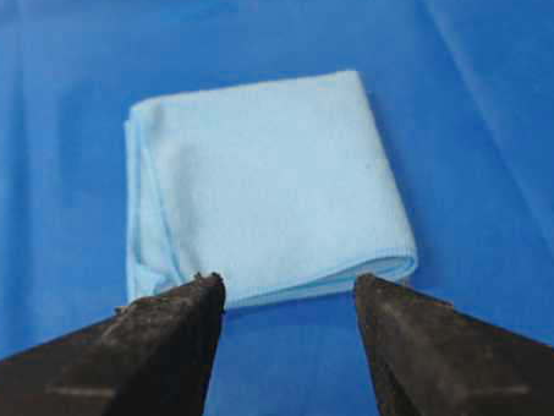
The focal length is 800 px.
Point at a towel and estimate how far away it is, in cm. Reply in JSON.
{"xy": [263, 186], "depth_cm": 44.0}
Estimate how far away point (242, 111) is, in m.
0.473
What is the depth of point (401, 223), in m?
0.420
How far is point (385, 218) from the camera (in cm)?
42.1
